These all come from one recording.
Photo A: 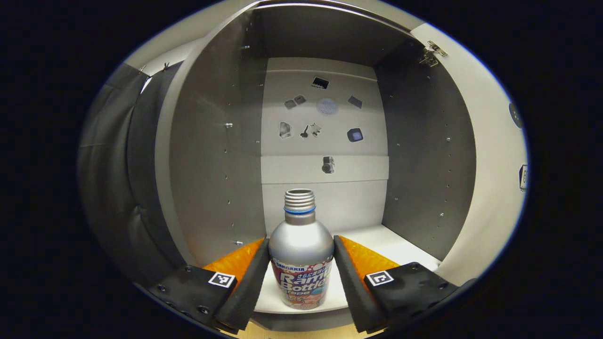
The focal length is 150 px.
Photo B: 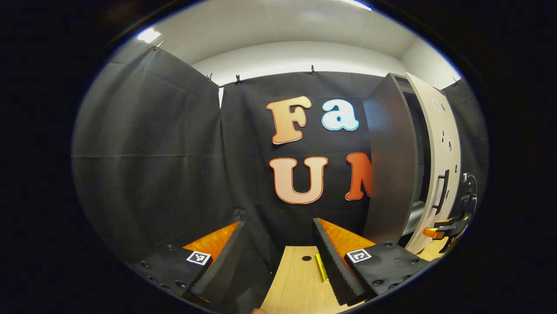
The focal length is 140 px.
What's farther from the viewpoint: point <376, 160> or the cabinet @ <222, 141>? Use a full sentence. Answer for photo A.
Comparing the cabinet @ <222, 141> and point <376, 160>, the more distant object is point <376, 160>.

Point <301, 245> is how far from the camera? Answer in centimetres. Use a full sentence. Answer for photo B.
The z-distance from the camera to point <301, 245> is 83.7 centimeters.

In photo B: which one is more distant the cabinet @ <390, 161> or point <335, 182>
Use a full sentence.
Between point <335, 182> and the cabinet @ <390, 161>, the one that lies farther from the camera is point <335, 182>.

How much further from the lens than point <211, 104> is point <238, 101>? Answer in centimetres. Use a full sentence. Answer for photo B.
From the viewpoint, point <238, 101> is farther than point <211, 104> by approximately 12.2 centimeters.

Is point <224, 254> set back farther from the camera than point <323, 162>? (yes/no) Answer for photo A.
no

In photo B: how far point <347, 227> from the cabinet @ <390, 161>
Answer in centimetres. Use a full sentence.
Point <347, 227> and the cabinet @ <390, 161> sit about 59.1 centimeters from each other.

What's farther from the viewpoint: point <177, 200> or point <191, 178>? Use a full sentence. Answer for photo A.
Measured from the camera, the farther of point <177, 200> and point <191, 178> is point <191, 178>.

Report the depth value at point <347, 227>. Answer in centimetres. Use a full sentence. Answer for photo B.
From where the picture was taken, point <347, 227> is about 73.0 centimeters away.

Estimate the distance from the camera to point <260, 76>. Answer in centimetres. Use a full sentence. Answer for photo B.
The range from the camera to point <260, 76> is 88.4 centimeters.

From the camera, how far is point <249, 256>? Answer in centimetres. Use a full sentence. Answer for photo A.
The camera's distance to point <249, 256> comes out to 10.1 centimeters.

